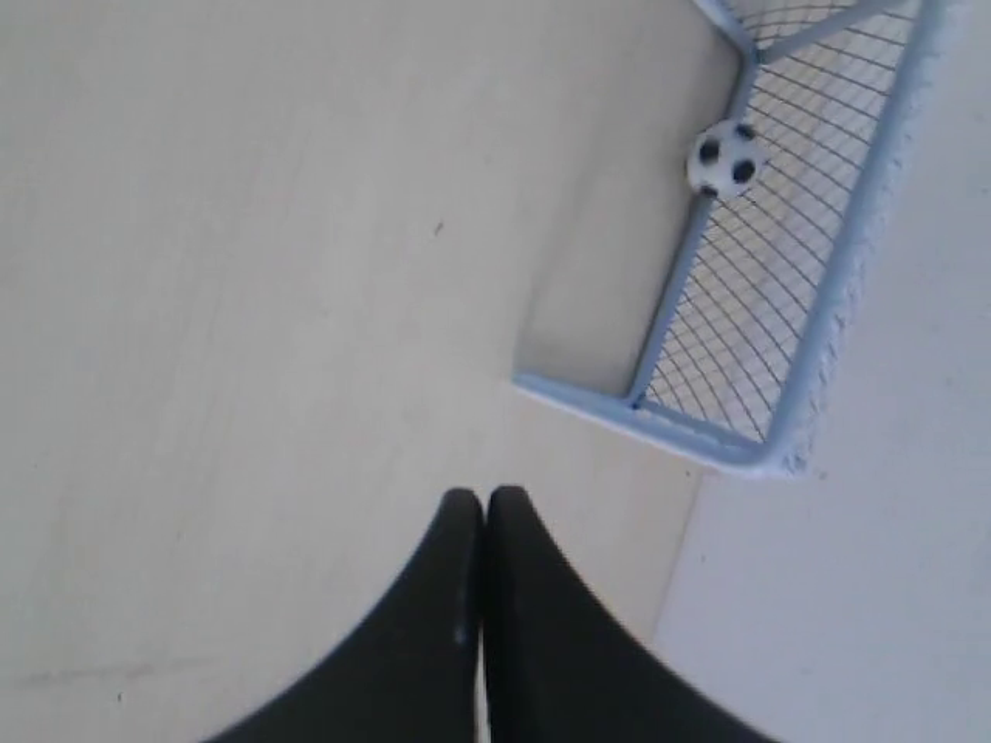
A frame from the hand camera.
Q1. width of the soccer ball seen at <723, 160>? Answer in a sentence.
A1. The width of the soccer ball seen at <723, 160> is 3.5 cm.

Q2. What's the camera depth reading for the soccer ball seen at <723, 160>? Answer in a sentence.
A2. The range from the camera to the soccer ball seen at <723, 160> is 38.1 cm.

Q3. Find the depth of the goal seen at <651, 420>. Answer in a sentence.
A3. The distance from the camera to the goal seen at <651, 420> is 29.1 cm.

